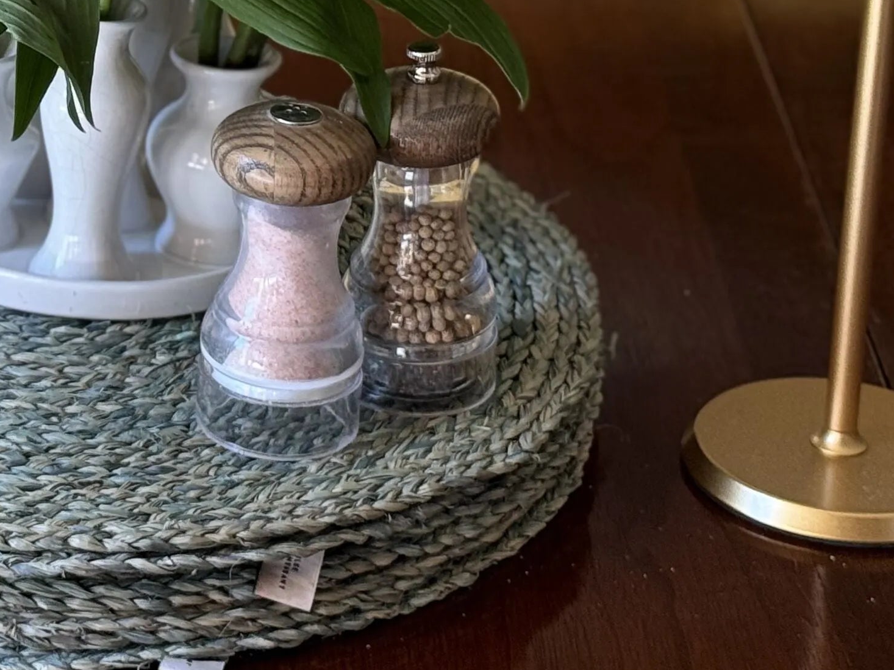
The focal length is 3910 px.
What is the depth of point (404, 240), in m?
1.320
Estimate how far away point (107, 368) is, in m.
1.330
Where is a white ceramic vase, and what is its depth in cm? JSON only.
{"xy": [148, 52], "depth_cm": 139.3}
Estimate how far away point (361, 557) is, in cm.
125.7
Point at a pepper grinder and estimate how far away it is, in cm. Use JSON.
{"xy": [429, 246], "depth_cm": 131.8}
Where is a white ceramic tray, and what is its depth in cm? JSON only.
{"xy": [42, 291], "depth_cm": 136.0}
